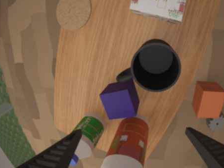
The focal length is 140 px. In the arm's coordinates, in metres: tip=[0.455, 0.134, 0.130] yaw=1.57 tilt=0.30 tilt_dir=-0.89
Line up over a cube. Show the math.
Cube: at (120, 100)
Where the gripper would land: (149, 68)
Offset right in the image ≈ -0.044 m
Offset up in the image ≈ -0.047 m
Image right, in the arm's axes = (cos(yaw), sin(yaw)) = (cos(1.57), sin(1.57)) = (0.001, 1.000)
Image up, in the arm's axes = (-sin(yaw), cos(yaw)) = (-1.000, 0.001)
Move = offset right * image right + offset up * image up = -0.044 * (0.001, 1.000) + (-0.047) * (-1.000, 0.001) = (0.047, -0.044) m
Target = tip + move = (0.455, 0.134) + (0.047, -0.044) = (0.502, 0.090) m
Distance to move = sqrt(0.047^2 + (-0.044)^2) = 0.064 m
Lined up before moving (within 0.02 m)? 0.064 >= 0.02, so no
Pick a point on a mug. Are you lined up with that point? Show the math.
Mug: at (153, 67)
Where the gripper would land: (149, 68)
Offset right in the image ≈ 0.007 m
Offset up in the image ≈ 0.002 m
Image right, in the arm's axes = (cos(yaw), sin(yaw)) = (cos(1.57), sin(1.57)) = (0.001, 1.000)
Image up, in the arm's axes = (-sin(yaw), cos(yaw)) = (-1.000, 0.001)
Move = offset right * image right + offset up * image up = 0.007 * (0.001, 1.000) + 0.002 * (-1.000, 0.001) = (-0.002, 0.007) m
Target = tip + move = (0.455, 0.134) + (-0.002, 0.007) = (0.453, 0.141) m
Distance to move = sqrt((-0.002)^2 + 0.007^2) = 0.007 m
Lined up (within 0.02 m)? 0.007 < 0.02, so yes
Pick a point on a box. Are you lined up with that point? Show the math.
Box: at (159, 4)
Where the gripper would land: (149, 68)
Offset right in the image ≈ 0.013 m
Offset up in the image ≈ 0.107 m
Image right, in the arm's axes = (cos(yaw), sin(yaw)) = (cos(1.57), sin(1.57)) = (0.001, 1.000)
Image up, in the arm's axes = (-sin(yaw), cos(yaw)) = (-1.000, 0.001)
Move = offset right * image right + offset up * image up = 0.013 * (0.001, 1.000) + 0.107 * (-1.000, 0.001) = (-0.107, 0.013) m
Target = tip + move = (0.455, 0.134) + (-0.107, 0.013) = (0.348, 0.147) m
Distance to move = sqrt((-0.107)^2 + 0.013^2) = 0.108 m
Lined up (within 0.02 m)? 0.108 >= 0.02, so no
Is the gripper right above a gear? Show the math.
Gear: at (216, 122)
Where the gripper would land: (149, 68)
Offset right in the image ≈ 0.159 m
Offset up in the image ≈ -0.102 m
Image right, in the arm's axes = (cos(yaw), sin(yaw)) = (cos(1.57), sin(1.57)) = (0.001, 1.000)
Image up, in the arm's axes = (-sin(yaw), cos(yaw)) = (-1.000, 0.001)
Move = offset right * image right + offset up * image up = 0.159 * (0.001, 1.000) + (-0.102) * (-1.000, 0.001) = (0.102, 0.159) m
Target = tip + move = (0.455, 0.134) + (0.102, 0.159) = (0.557, 0.293) m
Distance to move = sqrt(0.102^2 + 0.159^2) = 0.189 m
Lined up (within 0.02 m)? 0.189 >= 0.02, so no
